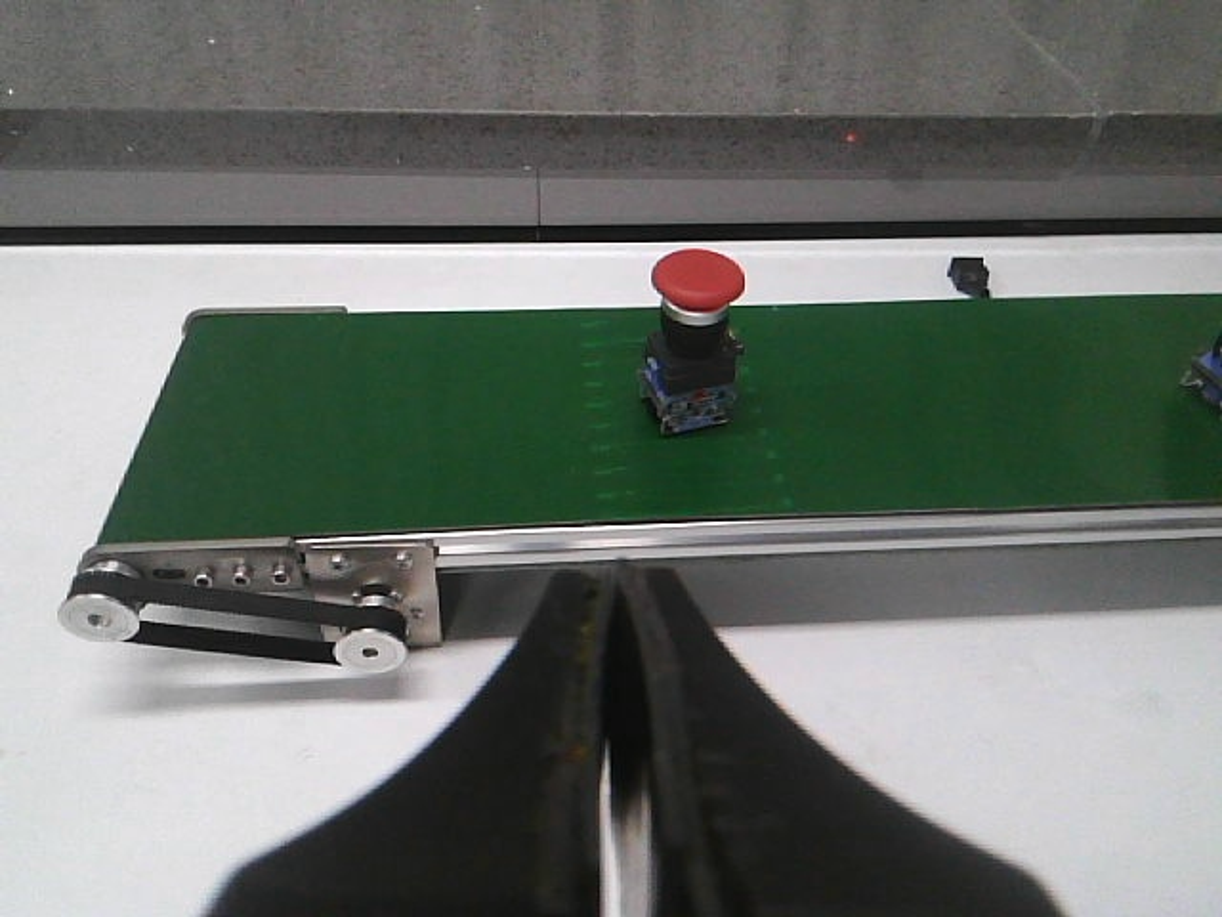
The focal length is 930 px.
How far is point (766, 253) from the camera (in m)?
0.67
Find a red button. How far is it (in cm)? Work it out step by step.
Position in the image: (701, 281)
Edge pixels: (652, 279), (743, 279)
Size in pixels = 743 - 652 = 91 px
Real size ≈ 3.7 cm
Distance from the camera = focal length * real size / size in pixels = 930 * 3.7 / 91 = 37.8 cm
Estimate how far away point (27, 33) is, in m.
0.67
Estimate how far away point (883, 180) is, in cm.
64.8
